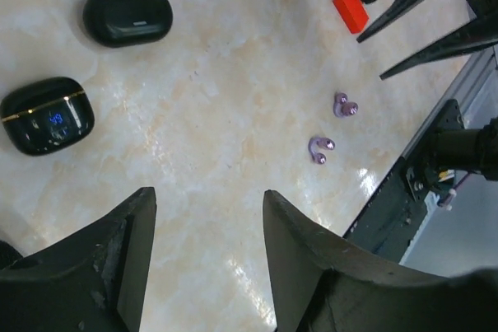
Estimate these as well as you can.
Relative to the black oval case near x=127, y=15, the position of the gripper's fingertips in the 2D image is lower.
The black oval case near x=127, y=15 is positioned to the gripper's left.
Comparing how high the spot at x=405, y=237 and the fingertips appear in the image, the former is lower.
